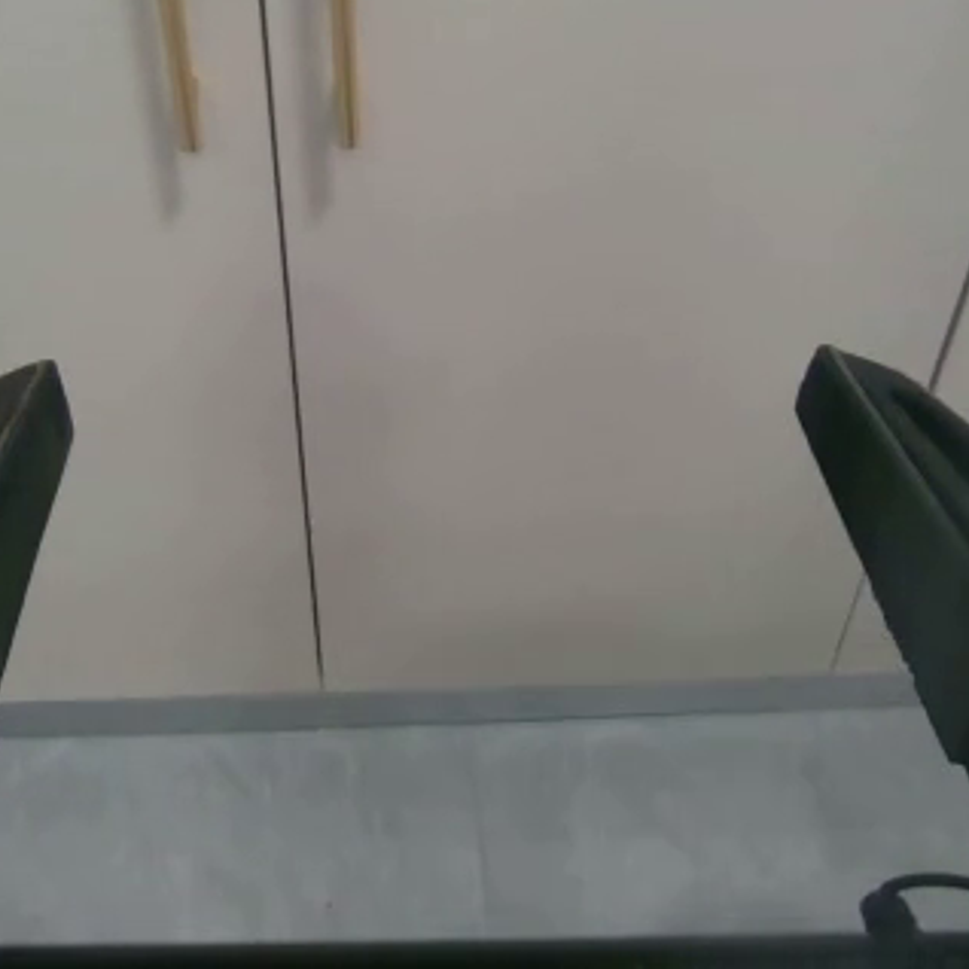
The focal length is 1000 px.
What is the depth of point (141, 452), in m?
0.650
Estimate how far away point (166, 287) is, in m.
0.580
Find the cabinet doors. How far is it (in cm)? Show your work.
Location: (614, 239)
Edges: (297, 280), (958, 280)
Apparent span = 958 - 297 = 661 px
True span ≈ 39.0 cm
Distance = focal length * true span / apparent span = 1000 * 39.0 / 661 = 59.0 cm
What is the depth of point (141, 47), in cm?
50.0
